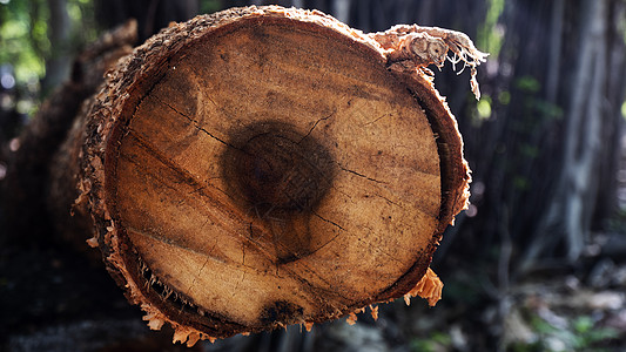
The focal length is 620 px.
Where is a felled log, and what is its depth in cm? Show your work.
Location: (271, 168)
Endpoints: (78, 207), (455, 133)
Apparent size = sqrt((455 - 78)^2 + (207 - 133)^2) = 384 px
True size ≈ 35.0 cm
Depth = focal length * true size / apparent size = 620 * 35.0 / 384 = 56.5 cm
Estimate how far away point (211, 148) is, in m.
0.558
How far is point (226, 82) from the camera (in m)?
0.549
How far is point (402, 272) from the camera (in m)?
0.596
